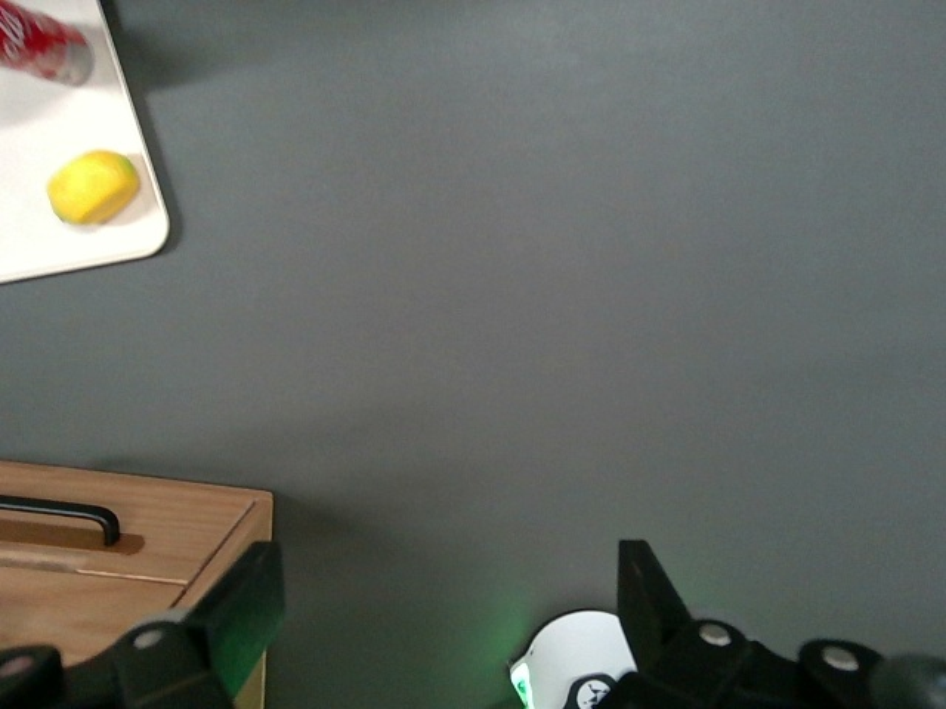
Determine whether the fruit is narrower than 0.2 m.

Yes

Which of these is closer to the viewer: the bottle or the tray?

The bottle

